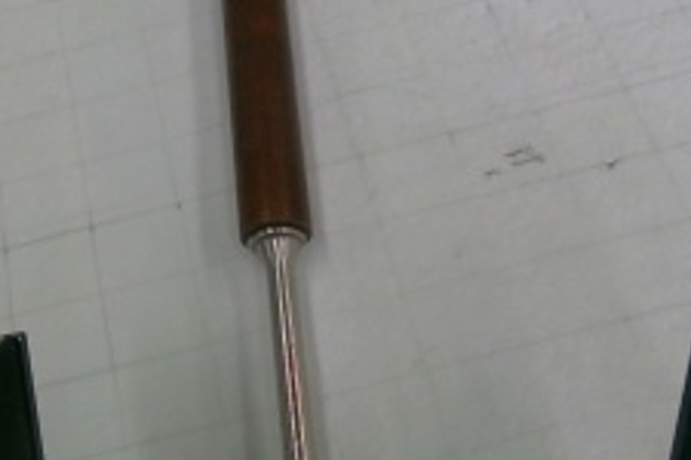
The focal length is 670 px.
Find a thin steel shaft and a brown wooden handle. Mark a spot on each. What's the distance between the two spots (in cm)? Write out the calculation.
Thin steel shaft: at (281, 243), depth ≈ 15.7 cm
Brown wooden handle: at (271, 194), depth ≈ 15.5 cm
Gap in the image plane ≈ 1.1 cm
Depth gap = 15.7 - 15.5 = 0.2 cm
Distance = √(gap in the image plane² + depth gap²) = √(1.1² + 0.2²) = 1.1 cm
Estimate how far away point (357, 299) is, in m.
0.16
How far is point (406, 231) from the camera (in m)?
0.16
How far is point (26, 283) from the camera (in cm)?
17.1
